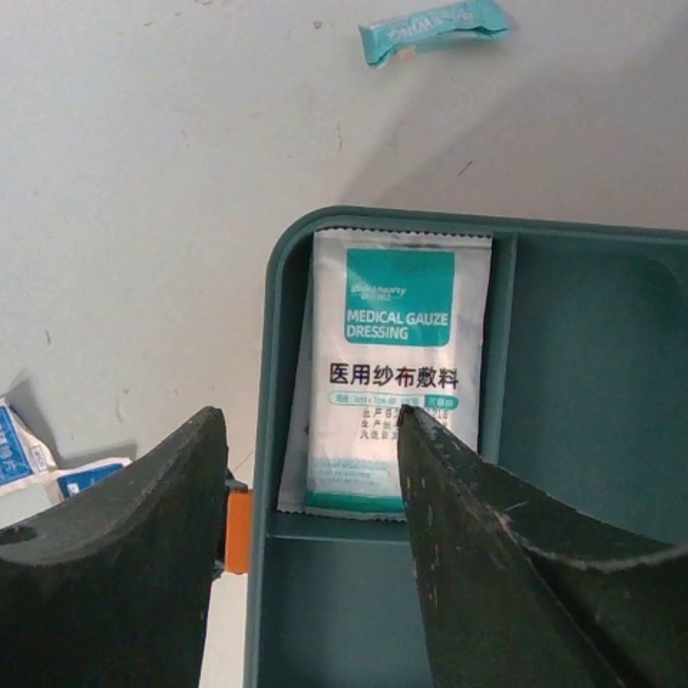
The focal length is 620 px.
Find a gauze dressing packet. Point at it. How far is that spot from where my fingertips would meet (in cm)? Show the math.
Where the fingertips would meet: at (310, 417), depth ≈ 14.9 cm
Gauze dressing packet: at (399, 283), depth ≈ 20.5 cm
Ahead = object depth - fingertip depth = 20.5 - 14.9 = 5.6 cm
Right of the fingertips ≈ 2.9 cm
Down from the fingertips ≈ -3.8 cm
Straight-line distance = √(ahead² + right² + down²) = √(5.6² + 2.9² + (-3.8)²) = 7.4 cm
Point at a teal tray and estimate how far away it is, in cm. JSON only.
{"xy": [618, 301], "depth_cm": 22.0}
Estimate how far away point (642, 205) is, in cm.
32.5
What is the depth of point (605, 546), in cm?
6.5
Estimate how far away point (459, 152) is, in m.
0.320
